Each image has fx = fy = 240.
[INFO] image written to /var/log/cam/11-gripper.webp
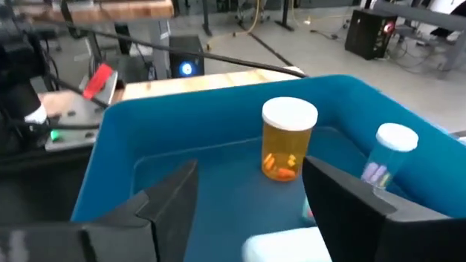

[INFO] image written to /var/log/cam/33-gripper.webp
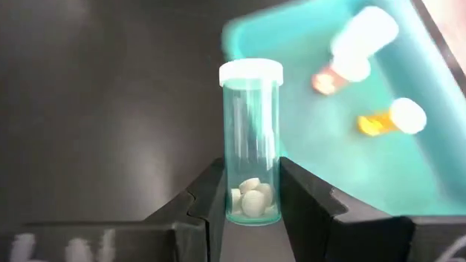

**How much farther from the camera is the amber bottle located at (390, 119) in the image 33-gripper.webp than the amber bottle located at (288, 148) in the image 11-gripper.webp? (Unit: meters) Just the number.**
0.033

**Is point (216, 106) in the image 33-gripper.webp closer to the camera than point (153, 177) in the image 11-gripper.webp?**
no

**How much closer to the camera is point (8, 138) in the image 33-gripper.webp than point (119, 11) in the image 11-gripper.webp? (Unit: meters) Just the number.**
0.829

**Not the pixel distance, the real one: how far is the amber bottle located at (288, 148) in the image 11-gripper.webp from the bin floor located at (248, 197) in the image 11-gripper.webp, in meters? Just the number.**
0.054

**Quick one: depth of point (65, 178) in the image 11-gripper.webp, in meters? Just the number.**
0.230

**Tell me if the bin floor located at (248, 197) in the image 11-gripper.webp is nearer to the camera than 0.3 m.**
yes

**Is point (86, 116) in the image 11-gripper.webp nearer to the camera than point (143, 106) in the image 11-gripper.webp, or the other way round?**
point (143, 106) in the image 11-gripper.webp

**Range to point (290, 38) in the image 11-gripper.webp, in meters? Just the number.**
3.529

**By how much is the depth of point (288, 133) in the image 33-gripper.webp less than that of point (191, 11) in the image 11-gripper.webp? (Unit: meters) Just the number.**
4.200

